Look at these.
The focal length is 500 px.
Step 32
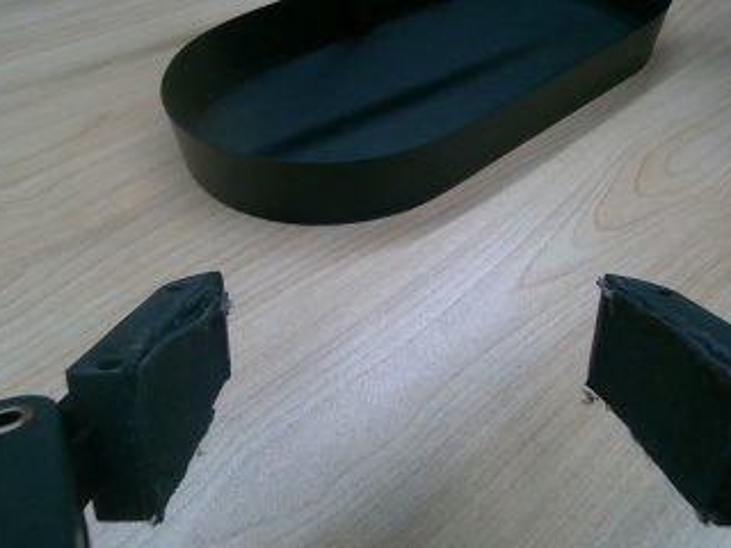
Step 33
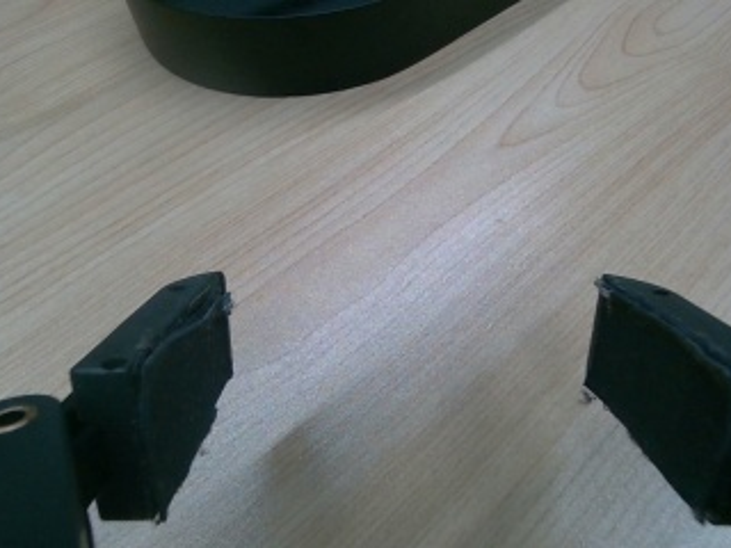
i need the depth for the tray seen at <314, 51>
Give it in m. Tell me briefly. It's 0.174 m away.
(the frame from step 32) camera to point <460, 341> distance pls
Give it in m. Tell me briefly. 0.162 m.
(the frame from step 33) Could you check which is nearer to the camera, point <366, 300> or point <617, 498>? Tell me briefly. The closer one is point <617, 498>.
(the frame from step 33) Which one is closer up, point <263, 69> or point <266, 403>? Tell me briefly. The nearer one is point <266, 403>.
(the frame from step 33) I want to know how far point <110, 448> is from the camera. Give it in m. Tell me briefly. I'd say 0.066 m.
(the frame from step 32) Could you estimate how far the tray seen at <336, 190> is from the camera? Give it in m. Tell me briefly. Depth: 0.187 m.
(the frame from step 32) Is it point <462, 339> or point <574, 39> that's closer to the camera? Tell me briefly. Point <462, 339>, I think.
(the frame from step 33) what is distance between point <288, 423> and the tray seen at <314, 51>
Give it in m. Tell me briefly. Looks like 0.127 m.
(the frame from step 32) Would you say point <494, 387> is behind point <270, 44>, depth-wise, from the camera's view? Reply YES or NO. NO
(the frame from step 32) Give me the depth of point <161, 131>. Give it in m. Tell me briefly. Approximately 0.249 m.
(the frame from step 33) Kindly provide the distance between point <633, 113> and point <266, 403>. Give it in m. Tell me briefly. It's about 0.158 m.
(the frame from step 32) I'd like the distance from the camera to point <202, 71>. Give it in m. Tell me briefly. About 0.252 m.
